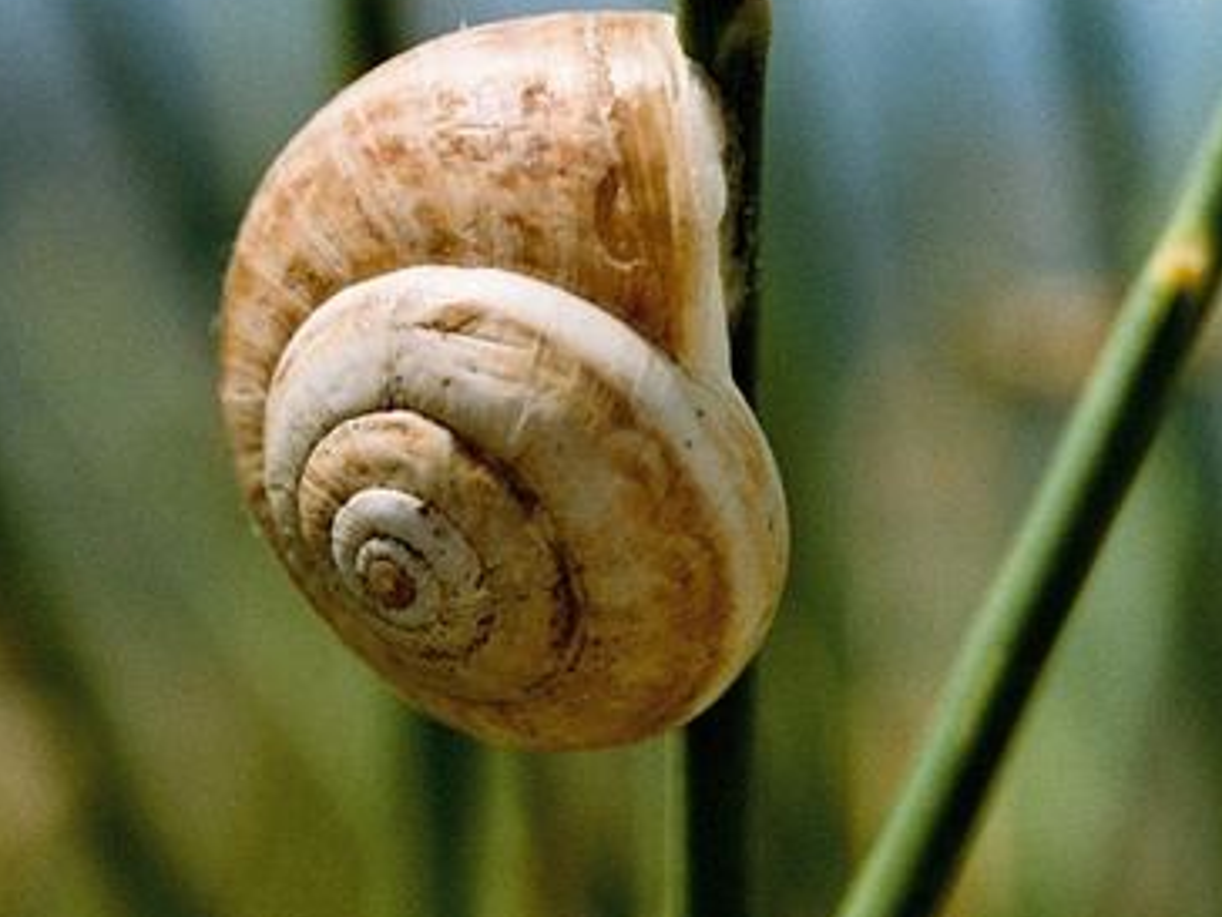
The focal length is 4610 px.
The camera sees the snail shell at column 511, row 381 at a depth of 11 cm.
